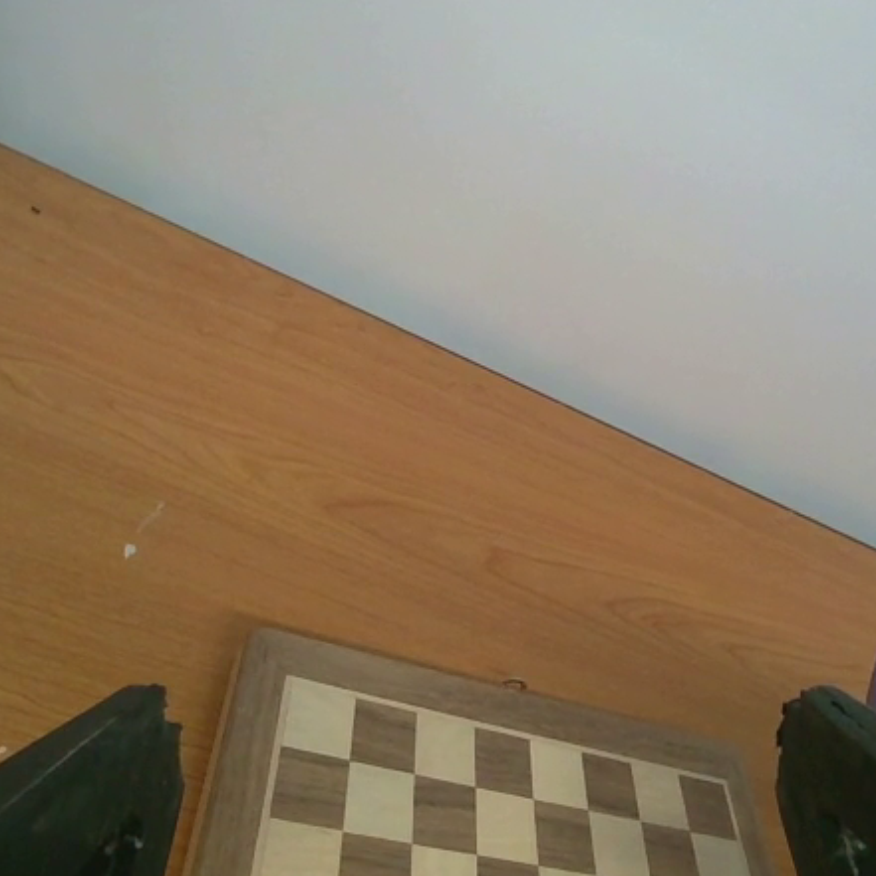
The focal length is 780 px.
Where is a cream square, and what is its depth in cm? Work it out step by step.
Location: (302, 855)
Edge pixels: (263, 858), (338, 870)
Size in pixels = √((338 - 263)² + (870 - 858)²) = 76 px
Real size ≈ 2.9 cm
Depth = focal length × real size / size in pixels = 780 × 2.9 / 76 = 29.8 cm
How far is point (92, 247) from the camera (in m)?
0.516
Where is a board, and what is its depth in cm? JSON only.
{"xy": [386, 795], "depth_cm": 33.1}
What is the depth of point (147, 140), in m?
0.556
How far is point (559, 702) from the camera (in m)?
0.441
